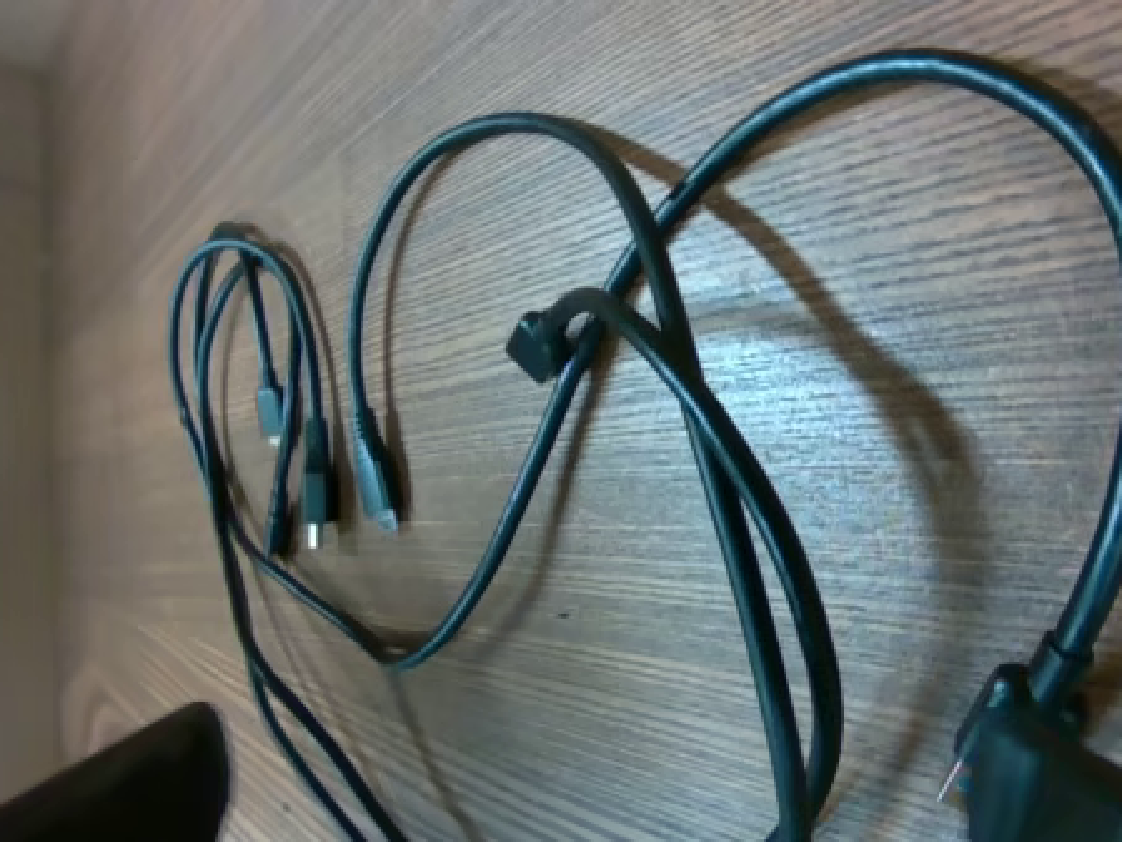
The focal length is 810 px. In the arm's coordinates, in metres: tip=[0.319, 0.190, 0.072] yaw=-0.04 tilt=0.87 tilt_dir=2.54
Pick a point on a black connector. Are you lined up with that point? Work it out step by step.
Black connector: pixel (371, 459)
Going straight down, the gripper lands at: (923, 630)
Error right in the image ≈ -0.203 m
Error up in the image ≈ 0.029 m
Image right, in the arm's axes = (cos(yaw), sin(yaw)) = (cos(-0.04), sin(-0.04)) = (0.999, -0.040)
Image up, in the arm's axes = (-sin(yaw), cos(yaw)) = (0.040, 0.999)
Move = error right · image right + error up · image up = -0.203 · (0.999, -0.040) + 0.029 · (0.040, 0.999) = (-0.202, 0.037) m
Target = tip + move = (0.319, 0.190) + (-0.202, 0.037) = (0.117, 0.227) m
Length of the move = √((-0.202)² + 0.037²) = 0.205 m
Lined up (within 0.02 m)? 0.205 ≥ 0.02, so no
